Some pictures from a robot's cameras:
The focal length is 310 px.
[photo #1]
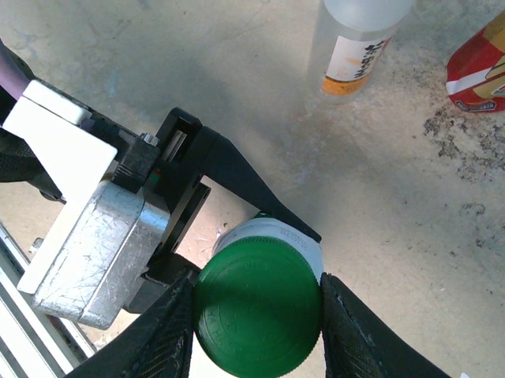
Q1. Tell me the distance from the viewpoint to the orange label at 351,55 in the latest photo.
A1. 221 mm

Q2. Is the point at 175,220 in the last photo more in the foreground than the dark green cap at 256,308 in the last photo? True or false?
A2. false

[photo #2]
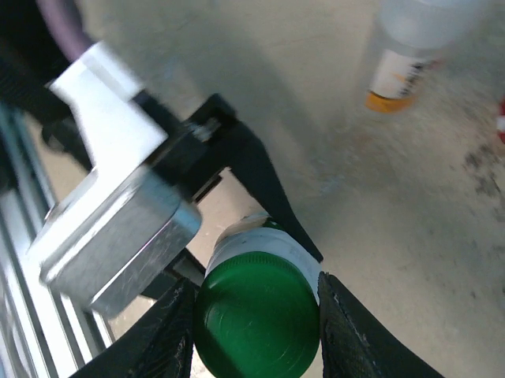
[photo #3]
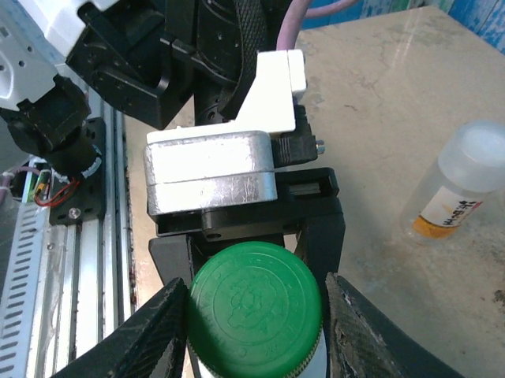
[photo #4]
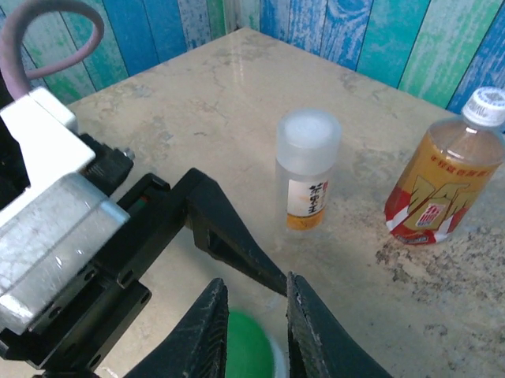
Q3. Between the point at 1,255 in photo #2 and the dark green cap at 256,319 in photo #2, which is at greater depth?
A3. the point at 1,255 in photo #2

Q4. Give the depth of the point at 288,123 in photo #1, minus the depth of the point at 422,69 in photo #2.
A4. 93 mm

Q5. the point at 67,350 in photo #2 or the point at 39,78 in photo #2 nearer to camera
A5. the point at 39,78 in photo #2

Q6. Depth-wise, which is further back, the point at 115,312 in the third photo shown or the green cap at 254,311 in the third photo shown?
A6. the point at 115,312 in the third photo shown

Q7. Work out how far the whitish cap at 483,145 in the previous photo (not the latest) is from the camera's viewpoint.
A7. 259 mm

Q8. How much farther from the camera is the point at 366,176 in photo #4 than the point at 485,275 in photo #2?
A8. 169 mm

